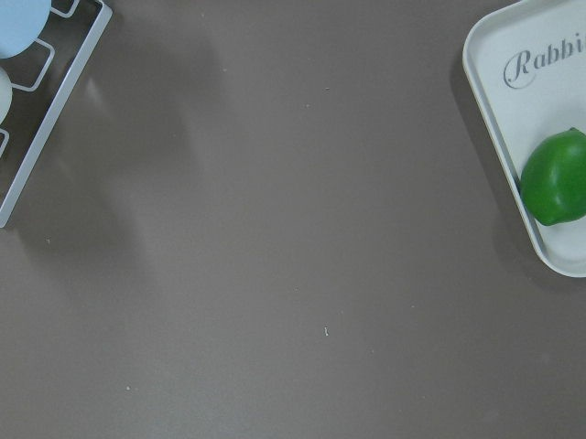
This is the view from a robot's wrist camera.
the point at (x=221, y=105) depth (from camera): 0.369 metres.
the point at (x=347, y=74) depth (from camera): 0.358 metres.
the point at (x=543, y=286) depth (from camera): 0.346 metres.
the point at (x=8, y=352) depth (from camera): 0.397 metres.
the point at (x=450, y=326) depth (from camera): 0.355 metres.
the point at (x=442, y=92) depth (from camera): 0.350 metres.
